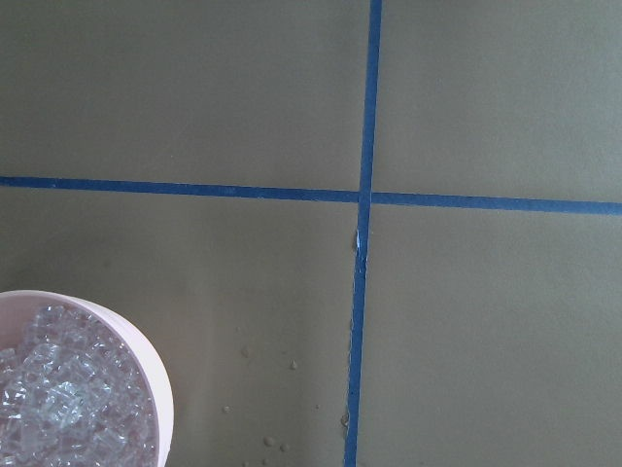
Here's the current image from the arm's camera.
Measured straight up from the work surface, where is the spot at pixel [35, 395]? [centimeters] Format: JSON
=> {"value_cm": 5.0}
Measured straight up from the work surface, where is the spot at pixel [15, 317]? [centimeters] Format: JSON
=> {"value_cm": 5.8}
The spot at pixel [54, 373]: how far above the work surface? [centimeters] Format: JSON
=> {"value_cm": 4.8}
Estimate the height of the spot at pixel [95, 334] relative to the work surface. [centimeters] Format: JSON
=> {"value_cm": 4.3}
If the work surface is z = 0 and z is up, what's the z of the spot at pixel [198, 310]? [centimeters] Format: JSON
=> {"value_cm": 0.0}
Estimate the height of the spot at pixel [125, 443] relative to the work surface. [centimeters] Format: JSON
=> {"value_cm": 4.5}
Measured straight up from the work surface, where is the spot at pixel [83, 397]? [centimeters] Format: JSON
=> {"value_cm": 4.9}
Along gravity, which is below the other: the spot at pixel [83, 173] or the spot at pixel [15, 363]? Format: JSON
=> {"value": "spot at pixel [83, 173]"}
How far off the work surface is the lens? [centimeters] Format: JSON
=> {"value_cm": 39.6}
